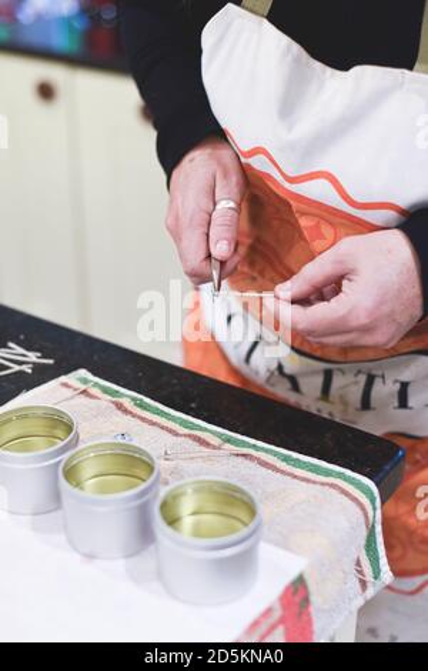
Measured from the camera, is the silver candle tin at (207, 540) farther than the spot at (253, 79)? no
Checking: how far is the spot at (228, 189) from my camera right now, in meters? The spot at (228, 189) sits about 1.348 meters away.
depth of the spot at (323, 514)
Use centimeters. 106.9 centimeters or so.
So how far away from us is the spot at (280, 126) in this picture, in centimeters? The spot at (280, 126) sits about 130.2 centimeters away.
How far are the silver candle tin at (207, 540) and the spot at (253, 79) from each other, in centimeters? Somewhere around 52.4 centimeters.
